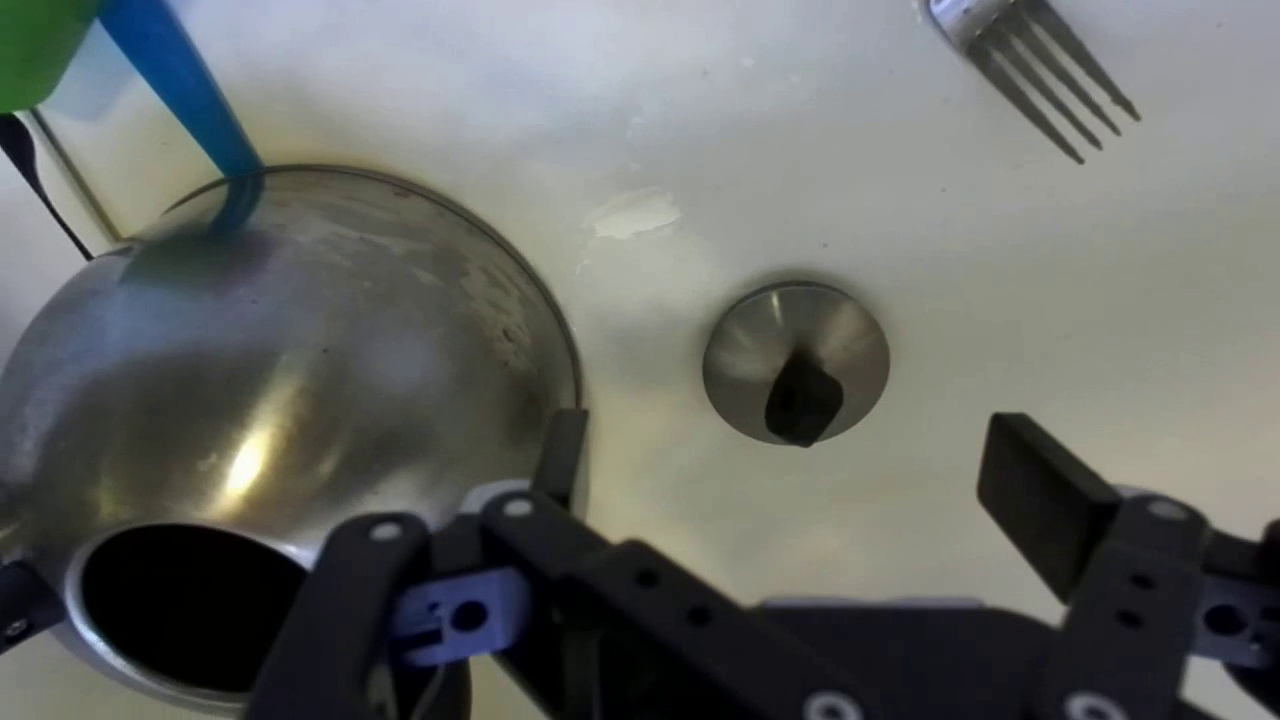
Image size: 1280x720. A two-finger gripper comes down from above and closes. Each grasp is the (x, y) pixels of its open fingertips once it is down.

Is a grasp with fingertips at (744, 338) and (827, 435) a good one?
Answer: Yes

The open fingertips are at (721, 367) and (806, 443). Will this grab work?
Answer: Yes

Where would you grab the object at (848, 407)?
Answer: [[761, 319], [822, 443]]

